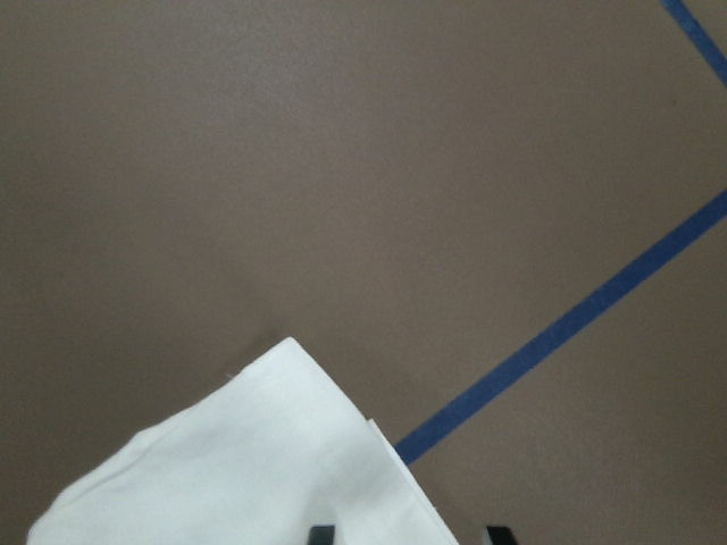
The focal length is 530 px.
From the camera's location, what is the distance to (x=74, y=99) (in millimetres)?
219

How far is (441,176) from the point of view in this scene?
233 millimetres

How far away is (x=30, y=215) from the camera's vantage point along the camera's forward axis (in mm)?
210

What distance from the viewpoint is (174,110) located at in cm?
22.4

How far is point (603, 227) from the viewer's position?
238 mm

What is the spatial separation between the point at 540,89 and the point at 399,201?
88mm

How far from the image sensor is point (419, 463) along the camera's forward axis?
21.2 centimetres

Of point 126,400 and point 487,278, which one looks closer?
point 126,400

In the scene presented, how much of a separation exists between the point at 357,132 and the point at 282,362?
0.105m

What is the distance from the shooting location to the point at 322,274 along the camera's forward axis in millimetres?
220

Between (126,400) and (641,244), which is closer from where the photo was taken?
(126,400)

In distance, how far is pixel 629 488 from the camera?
0.721 ft

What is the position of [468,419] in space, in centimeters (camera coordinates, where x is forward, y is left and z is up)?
(21.7, -4.3, -6.2)

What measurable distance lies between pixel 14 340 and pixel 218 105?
124mm

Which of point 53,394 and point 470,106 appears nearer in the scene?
point 53,394

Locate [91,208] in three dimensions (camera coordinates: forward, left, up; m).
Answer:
(0.213, 0.111, 0.025)

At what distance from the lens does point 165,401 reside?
204mm

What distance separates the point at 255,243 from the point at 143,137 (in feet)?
0.212

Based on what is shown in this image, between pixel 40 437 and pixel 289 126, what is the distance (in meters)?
0.157

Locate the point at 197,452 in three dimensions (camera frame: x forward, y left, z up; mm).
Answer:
(202, 64, -70)

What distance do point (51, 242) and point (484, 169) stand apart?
184 mm
